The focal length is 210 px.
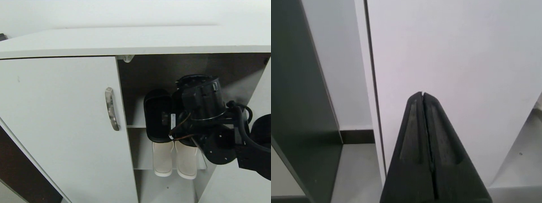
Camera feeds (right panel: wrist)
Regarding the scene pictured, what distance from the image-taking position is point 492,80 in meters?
0.302

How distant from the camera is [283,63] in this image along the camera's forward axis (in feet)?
1.329

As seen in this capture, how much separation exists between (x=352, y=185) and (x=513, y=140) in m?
0.510

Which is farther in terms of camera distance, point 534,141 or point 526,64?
point 534,141

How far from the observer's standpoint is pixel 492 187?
520 mm

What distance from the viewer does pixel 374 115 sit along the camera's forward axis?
1.129 feet

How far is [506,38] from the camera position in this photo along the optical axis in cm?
26.2

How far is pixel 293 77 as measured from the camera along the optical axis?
44.4 cm

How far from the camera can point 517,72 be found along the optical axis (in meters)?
0.294

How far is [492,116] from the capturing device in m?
0.348

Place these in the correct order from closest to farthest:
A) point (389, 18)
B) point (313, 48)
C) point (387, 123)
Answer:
point (389, 18)
point (387, 123)
point (313, 48)

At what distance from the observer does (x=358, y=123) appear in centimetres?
73.6

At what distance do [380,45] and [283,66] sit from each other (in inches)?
9.93

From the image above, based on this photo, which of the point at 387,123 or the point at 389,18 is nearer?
the point at 389,18

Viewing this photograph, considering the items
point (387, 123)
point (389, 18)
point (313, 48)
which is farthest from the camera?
point (313, 48)

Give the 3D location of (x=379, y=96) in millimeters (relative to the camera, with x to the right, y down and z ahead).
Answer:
(-40, -7, 315)

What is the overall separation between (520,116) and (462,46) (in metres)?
0.173

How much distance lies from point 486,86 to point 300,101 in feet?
1.285

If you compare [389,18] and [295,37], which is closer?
[389,18]

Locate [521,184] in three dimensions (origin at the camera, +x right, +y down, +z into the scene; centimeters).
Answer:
(29.1, 21.1, 52.3)

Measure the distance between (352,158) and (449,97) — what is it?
0.537m

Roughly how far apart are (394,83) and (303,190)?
0.374 metres

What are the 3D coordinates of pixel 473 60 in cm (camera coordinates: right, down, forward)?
(8.8, -5.4, 28.0)
